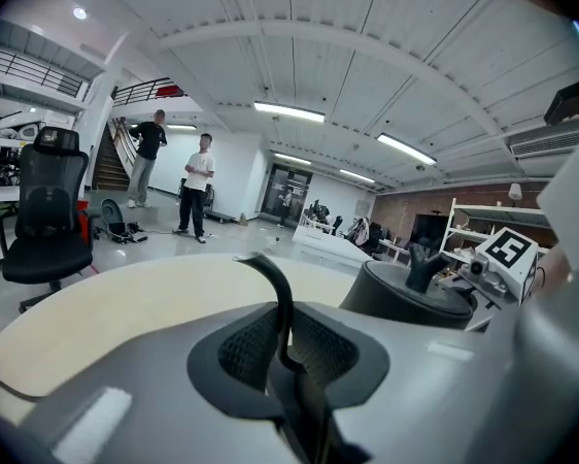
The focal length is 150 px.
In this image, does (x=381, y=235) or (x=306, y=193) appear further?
(x=306, y=193)

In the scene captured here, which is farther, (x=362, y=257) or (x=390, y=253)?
(x=390, y=253)

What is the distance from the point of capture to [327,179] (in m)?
4.96

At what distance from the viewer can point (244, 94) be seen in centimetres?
245.7

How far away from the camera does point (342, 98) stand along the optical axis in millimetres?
2018

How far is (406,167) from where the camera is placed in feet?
11.80

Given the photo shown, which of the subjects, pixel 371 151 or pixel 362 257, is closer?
pixel 362 257

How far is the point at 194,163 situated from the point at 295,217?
3655 mm

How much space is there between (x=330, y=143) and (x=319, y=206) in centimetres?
191.9

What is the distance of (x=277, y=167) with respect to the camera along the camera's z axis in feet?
16.46

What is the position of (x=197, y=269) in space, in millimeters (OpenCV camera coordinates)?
(-224, 93, 342)

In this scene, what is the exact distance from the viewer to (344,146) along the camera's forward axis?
3859 millimetres

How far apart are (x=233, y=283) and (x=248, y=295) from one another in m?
0.06

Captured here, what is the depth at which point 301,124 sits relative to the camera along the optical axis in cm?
328.2

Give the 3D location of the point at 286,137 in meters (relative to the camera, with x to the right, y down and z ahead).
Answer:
(-0.065, -2.881, 4.305)

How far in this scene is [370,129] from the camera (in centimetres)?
262.9

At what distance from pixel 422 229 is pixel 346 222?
2.41m
